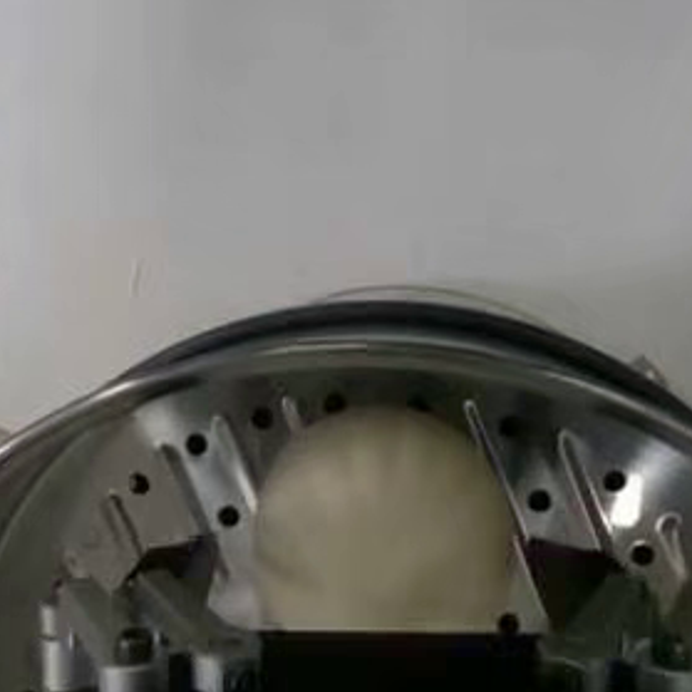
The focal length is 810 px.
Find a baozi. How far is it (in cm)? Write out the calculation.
Pixel: (373, 519)
Opposite edges: (249, 518), (512, 518)
Span in pixels = 512 - 249 = 263 px
Real span ≈ 7.3 cm
Distance from the camera = focal length * real span / span in pixels = 810 * 7.3 / 263 = 22.5 cm
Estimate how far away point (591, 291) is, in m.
0.377
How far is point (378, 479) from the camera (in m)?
0.213
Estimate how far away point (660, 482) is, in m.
0.242
